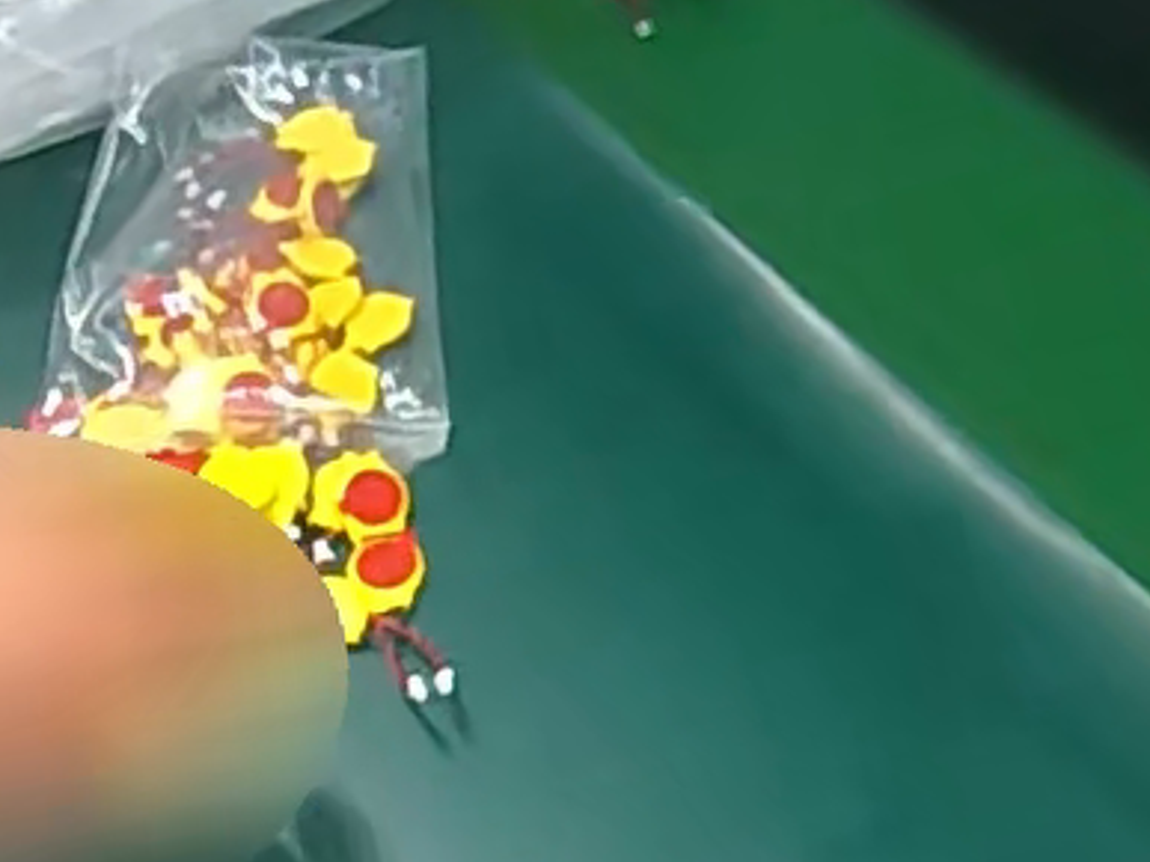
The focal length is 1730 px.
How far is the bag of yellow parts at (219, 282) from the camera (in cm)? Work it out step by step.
Edges: (308, 41), (308, 459)
True size ≈ 13.1 cm
Size in pixels = 459 - 41 = 418 px
Depth = focal length * true size / size in pixels = 1730 * 13.1 / 418 = 54.2 cm
